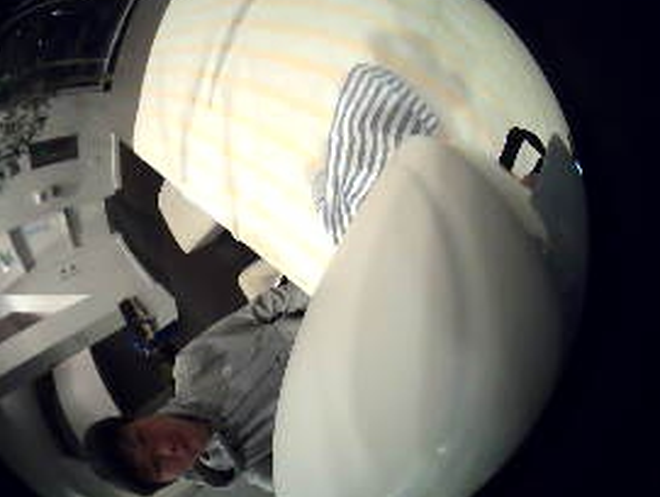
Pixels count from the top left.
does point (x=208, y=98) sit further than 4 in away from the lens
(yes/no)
yes
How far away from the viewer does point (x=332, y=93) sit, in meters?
Along the camera's viewing axis, point (x=332, y=93) is 0.225 m out.
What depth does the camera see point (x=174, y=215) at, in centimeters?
Along the camera's viewing axis, point (x=174, y=215) is 84.2 cm out.
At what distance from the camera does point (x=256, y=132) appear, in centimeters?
The range from the camera to point (x=256, y=132) is 27.2 cm.
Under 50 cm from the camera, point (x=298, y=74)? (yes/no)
yes
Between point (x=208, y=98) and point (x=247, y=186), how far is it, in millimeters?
The estimated distance from point (x=208, y=98) to point (x=247, y=186) is 218 mm.
